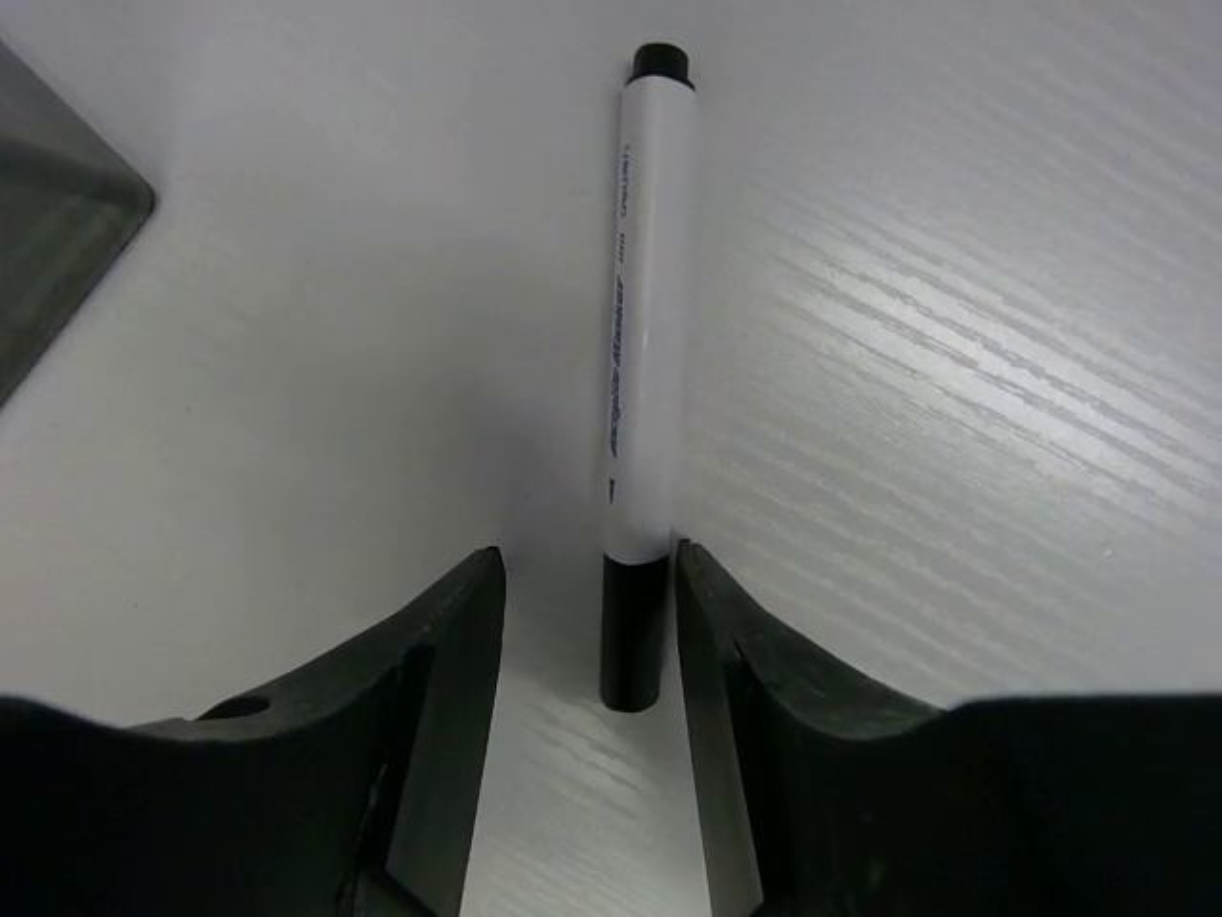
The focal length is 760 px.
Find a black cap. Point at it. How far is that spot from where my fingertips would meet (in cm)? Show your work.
Where the fingertips would meet: pixel (588, 562), depth ≈ 14.9 cm
Black cap: pixel (634, 637), depth ≈ 14.7 cm
Forward = object depth − fingertip depth = 14.7 − 14.9 = -0.2 cm
Right of the fingertips ≈ 0.9 cm
Down from the fingertips ≈ 1.4 cm
Straight-line distance = √(forward² + right² + down²) = √((-0.2)² + 0.9² + 1.4²) = 1.7 cm
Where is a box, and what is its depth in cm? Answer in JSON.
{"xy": [58, 230], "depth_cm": 12.4}
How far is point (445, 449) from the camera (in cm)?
15.0
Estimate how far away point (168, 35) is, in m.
0.144
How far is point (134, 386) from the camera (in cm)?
15.5
